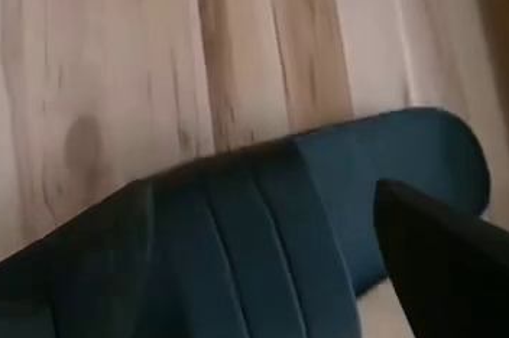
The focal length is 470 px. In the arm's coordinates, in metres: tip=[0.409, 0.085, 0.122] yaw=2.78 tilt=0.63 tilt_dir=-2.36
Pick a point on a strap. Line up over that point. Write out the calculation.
Strap: at (240, 247)
Spot straight below the gripper: (191, 206)
Error right in the picture ≈ 0.021 m
Error up in the picture ≈ -0.017 m
Picture right, in the arm's axes = (cos(yaw), sin(yaw)) = (cos(2.78), sin(2.78)) = (-0.935, 0.354)
Picture up, in the arm's axes = (-sin(yaw), cos(yaw)) = (-0.354, -0.935)
Move = error right × picture right + error up × picture up = 0.021 × (-0.935, 0.354) + (-0.017) × (-0.354, -0.935) = (-0.014, 0.023) m
Target = tip + move = (0.409, 0.085) + (-0.014, 0.023) = (0.395, 0.108) m
Distance to move = √((-0.014)² + 0.023²) = 0.027 m
Lined up before moving (within 0.02 m)? 0.027 ≥ 0.02, so no
